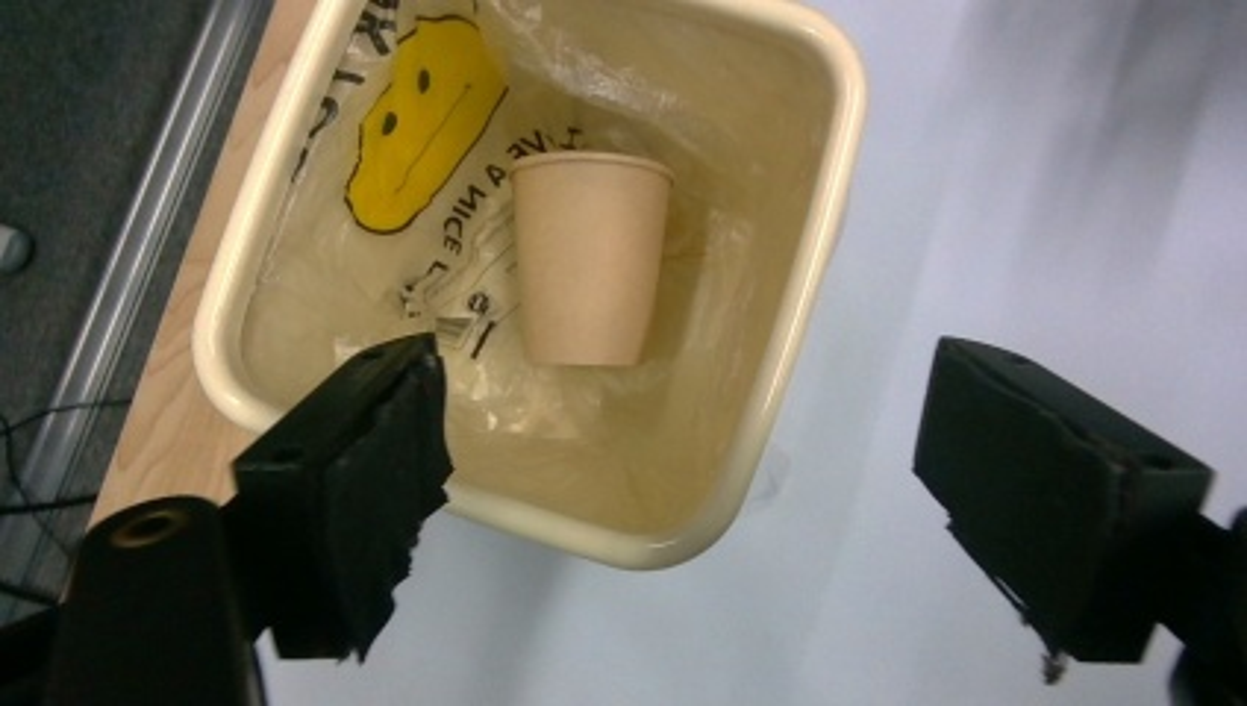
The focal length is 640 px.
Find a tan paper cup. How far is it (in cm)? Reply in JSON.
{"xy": [589, 257], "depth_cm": 25.4}
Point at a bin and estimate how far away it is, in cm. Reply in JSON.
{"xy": [766, 366], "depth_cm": 16.5}
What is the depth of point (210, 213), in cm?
37.7
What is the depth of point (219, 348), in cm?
17.5
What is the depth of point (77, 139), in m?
1.152
